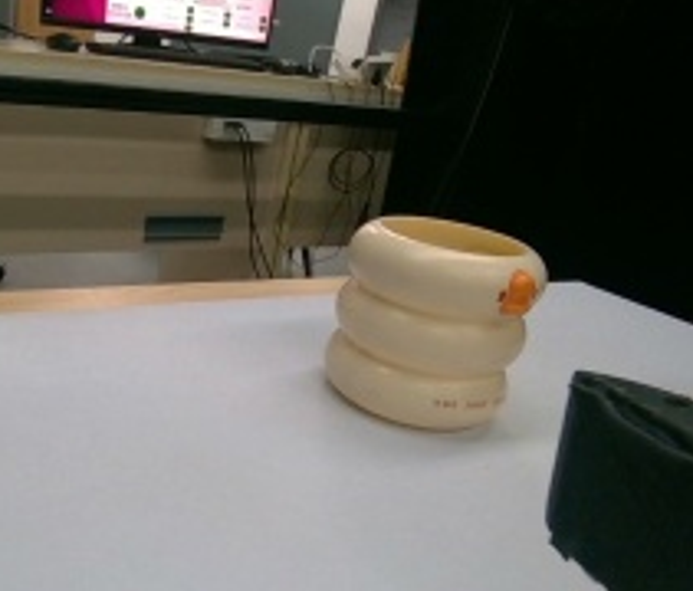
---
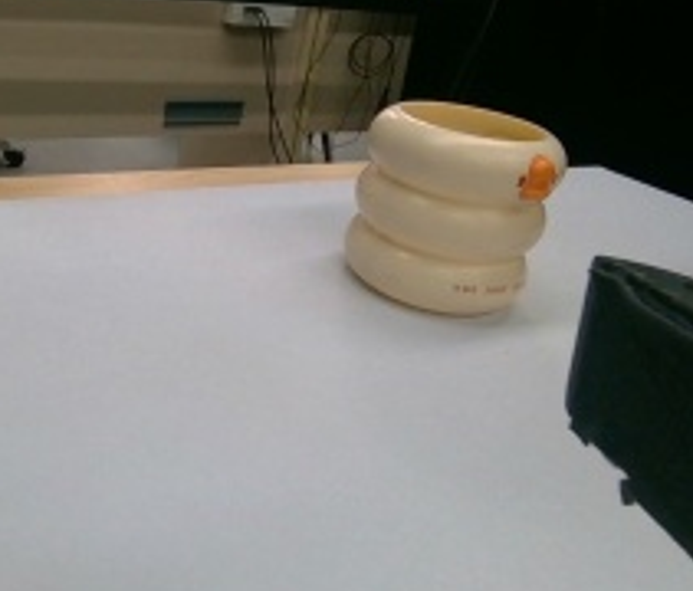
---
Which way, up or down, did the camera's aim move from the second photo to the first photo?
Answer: up
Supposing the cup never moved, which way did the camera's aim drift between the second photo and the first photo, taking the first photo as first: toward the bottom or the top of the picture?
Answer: the bottom
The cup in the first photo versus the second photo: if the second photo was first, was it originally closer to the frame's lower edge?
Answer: no
